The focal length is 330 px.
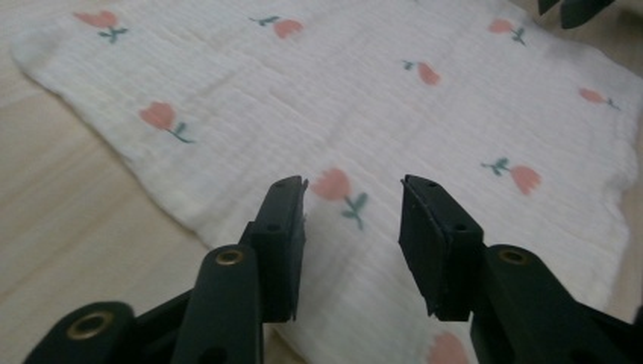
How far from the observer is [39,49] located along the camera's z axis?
0.517 feet

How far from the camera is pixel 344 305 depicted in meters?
0.122

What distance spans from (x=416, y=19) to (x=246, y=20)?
0.116 meters

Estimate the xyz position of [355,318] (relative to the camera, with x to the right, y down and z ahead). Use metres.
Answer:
(0.012, 0.050, 0.120)

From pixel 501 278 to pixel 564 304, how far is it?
10 millimetres

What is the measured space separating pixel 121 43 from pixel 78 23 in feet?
0.086

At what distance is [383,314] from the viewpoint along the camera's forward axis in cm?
12.3

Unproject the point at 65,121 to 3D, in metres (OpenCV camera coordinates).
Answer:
(-0.110, -0.026, 0.140)

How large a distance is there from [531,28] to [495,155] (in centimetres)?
14.4

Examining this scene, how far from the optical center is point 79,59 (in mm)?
158

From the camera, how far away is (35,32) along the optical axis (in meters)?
0.162

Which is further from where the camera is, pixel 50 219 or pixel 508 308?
pixel 50 219

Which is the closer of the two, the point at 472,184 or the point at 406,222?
the point at 406,222

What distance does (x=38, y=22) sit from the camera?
0.545 feet

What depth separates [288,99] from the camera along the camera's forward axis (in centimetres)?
16.9

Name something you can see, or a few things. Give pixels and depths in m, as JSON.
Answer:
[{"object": "fabric", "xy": [229, 84], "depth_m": 0.167}]

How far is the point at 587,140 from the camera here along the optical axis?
0.192 meters

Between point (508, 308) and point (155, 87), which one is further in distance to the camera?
point (155, 87)
